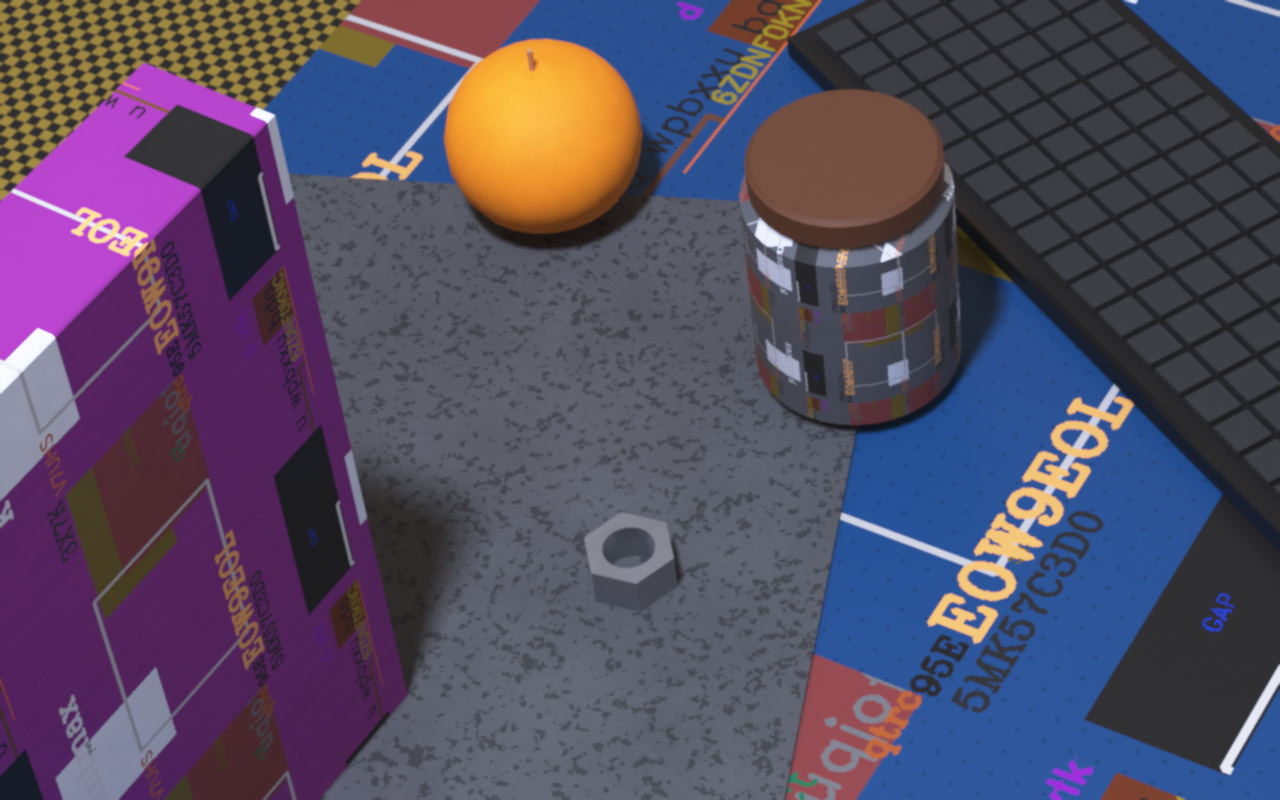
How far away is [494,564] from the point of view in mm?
1440

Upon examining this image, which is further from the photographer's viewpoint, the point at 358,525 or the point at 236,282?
the point at 358,525

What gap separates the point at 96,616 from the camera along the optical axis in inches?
47.13

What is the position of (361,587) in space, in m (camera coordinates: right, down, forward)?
(-0.101, 0.068, 1.339)

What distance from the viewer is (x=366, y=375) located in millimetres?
1516

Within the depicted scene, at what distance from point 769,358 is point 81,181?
14.84 inches

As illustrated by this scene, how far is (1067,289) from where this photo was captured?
58.83 inches

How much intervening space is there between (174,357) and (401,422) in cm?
32.0

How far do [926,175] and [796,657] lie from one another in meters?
0.188

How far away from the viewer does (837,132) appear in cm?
142.0

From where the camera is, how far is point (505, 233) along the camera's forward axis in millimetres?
1564

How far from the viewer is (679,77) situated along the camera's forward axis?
1.623 meters

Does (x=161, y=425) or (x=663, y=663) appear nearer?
(x=161, y=425)

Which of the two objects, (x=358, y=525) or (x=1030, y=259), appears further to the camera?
(x=1030, y=259)

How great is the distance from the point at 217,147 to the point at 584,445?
13.39 inches

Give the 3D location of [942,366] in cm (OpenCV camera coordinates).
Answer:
(11.9, -1.3, 146.3)

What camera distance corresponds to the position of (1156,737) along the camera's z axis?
4.448ft
